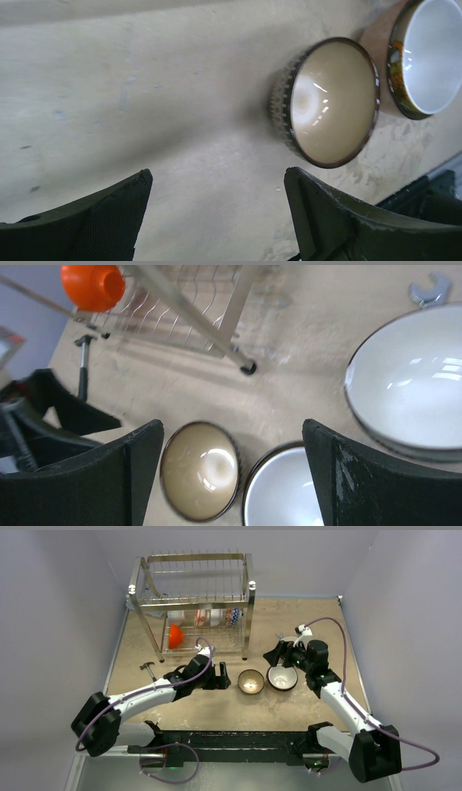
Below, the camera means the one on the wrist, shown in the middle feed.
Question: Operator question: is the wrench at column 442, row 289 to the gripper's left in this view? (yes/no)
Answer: no

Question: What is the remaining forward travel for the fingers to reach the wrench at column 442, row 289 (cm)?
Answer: around 16.1 cm

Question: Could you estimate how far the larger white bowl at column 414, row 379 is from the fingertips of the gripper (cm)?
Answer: around 14.5 cm

